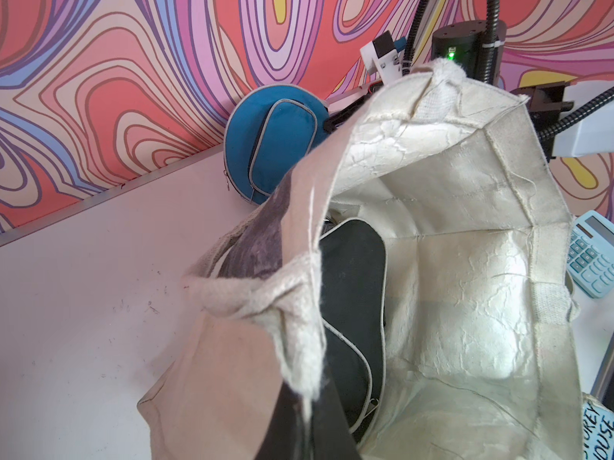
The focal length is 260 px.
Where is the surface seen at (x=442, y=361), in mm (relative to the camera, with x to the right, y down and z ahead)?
(153, 140, 296)

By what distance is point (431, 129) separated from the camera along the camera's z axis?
0.17 metres

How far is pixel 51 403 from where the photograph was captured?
30.1cm

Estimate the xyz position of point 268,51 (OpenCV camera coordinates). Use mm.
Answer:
(-75, -327, 498)

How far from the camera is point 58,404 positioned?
0.988 feet

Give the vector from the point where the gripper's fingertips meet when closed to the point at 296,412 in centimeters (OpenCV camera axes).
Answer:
(-0.2, -0.3, -2.7)

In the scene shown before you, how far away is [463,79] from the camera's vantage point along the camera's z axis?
0.15 m

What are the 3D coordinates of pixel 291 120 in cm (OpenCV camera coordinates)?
(-2.6, -17.5, 43.7)

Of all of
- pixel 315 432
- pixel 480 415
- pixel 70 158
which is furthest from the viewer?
pixel 70 158

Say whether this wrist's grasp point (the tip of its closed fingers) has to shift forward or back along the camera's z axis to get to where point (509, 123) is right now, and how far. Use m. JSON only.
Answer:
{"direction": "forward", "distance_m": 0.080}

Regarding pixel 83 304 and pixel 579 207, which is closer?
pixel 83 304

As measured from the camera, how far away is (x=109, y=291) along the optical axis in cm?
36.8

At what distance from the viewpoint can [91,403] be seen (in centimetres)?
30.6

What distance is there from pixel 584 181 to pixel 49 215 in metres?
1.09

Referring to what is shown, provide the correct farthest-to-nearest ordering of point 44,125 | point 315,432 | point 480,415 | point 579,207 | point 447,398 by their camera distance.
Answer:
point 579,207, point 44,125, point 447,398, point 480,415, point 315,432

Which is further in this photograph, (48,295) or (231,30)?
(231,30)

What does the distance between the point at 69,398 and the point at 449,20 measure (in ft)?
3.39

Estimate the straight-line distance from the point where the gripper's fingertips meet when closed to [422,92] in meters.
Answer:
0.14

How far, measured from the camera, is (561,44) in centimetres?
53.8

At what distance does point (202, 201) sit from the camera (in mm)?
464

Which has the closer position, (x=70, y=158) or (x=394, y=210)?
(x=394, y=210)

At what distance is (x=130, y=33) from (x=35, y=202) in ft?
0.94

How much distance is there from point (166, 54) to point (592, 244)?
0.85 metres

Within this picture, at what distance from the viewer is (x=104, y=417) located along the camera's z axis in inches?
11.90

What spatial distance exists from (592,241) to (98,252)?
90.6 centimetres

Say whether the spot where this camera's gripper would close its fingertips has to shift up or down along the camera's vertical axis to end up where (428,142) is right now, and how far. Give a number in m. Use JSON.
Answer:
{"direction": "up", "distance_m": 0.104}

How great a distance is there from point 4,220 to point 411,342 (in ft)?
2.01
